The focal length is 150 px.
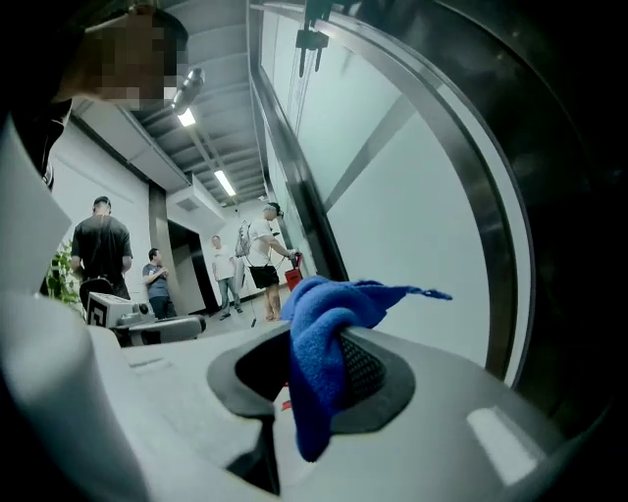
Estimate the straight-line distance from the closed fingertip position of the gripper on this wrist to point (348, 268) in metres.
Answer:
0.552

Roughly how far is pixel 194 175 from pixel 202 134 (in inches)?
45.24

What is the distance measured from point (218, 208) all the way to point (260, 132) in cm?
295.5

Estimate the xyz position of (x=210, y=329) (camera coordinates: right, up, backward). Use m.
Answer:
(-1.908, -1.415, -2.152)

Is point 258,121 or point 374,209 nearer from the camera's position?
point 374,209

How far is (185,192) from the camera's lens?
245.4cm

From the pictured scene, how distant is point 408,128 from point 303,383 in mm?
367

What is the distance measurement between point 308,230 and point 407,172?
2.019 ft

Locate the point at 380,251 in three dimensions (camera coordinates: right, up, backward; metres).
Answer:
(0.182, 0.000, -0.402)

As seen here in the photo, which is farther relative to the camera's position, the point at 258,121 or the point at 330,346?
the point at 258,121

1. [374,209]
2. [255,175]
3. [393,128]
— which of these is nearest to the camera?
[393,128]

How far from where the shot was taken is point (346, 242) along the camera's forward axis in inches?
22.90

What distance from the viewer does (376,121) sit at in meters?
0.246

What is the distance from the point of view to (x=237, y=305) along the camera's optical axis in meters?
3.001

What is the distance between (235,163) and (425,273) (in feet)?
13.134

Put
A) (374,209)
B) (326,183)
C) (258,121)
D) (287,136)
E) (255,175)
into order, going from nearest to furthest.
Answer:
(374,209), (326,183), (287,136), (258,121), (255,175)

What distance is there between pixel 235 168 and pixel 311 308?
4109mm

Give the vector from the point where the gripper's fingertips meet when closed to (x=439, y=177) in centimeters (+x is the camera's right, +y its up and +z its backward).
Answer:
(20.7, 17.4, -7.9)

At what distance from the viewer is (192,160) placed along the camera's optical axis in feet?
7.273

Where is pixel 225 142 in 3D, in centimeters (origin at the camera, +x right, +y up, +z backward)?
(-180.1, 215.9, -226.1)

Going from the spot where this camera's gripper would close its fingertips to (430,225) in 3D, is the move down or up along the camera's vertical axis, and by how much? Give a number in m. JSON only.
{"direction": "up", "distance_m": 0.103}

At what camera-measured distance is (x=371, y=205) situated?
37.6 cm

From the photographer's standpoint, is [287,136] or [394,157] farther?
[287,136]

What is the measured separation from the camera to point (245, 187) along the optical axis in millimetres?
3935

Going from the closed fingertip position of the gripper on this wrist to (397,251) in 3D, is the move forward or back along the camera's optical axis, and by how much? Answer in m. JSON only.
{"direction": "forward", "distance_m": 0.230}

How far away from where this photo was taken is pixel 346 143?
36.8 centimetres

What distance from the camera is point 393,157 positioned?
253 millimetres
